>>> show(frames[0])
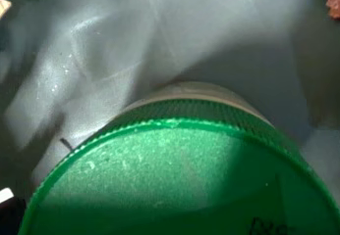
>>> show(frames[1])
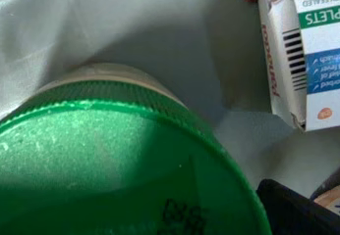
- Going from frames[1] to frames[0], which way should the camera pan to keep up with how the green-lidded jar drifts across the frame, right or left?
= right
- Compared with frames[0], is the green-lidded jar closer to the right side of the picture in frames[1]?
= no
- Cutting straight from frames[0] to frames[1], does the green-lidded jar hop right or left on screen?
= left
